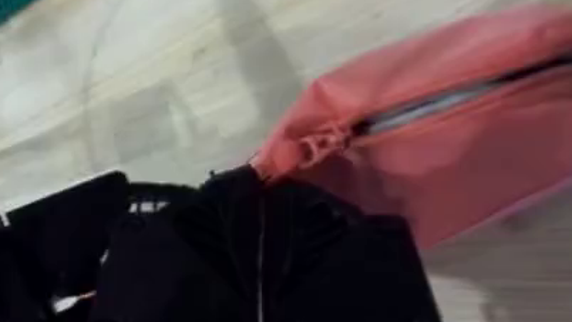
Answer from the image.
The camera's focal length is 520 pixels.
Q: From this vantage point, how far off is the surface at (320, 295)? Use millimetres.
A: 121 millimetres
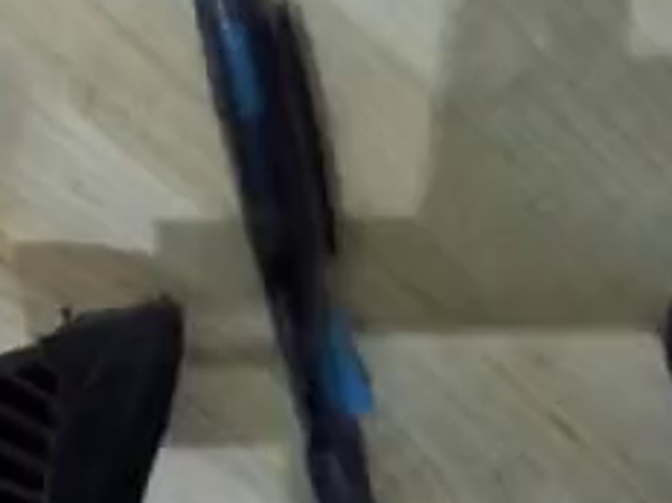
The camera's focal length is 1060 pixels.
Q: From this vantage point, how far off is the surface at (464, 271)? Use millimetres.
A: 201 millimetres
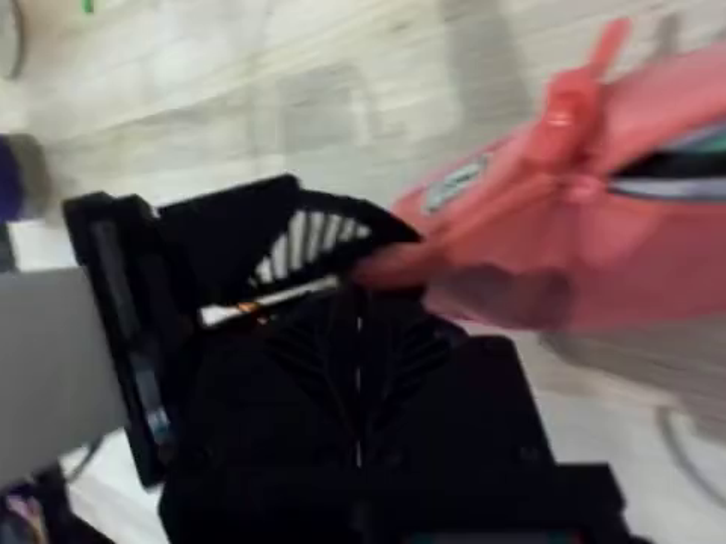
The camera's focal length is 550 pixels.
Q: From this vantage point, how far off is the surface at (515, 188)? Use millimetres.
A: 182 millimetres
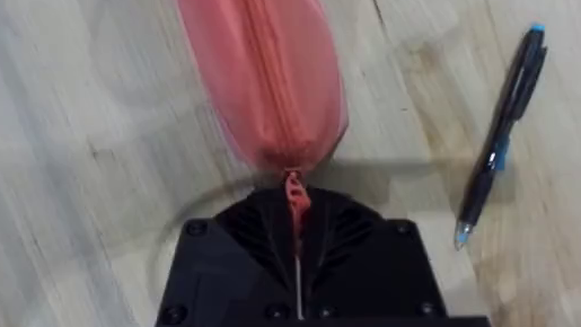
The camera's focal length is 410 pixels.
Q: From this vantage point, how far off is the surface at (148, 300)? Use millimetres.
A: 286 millimetres
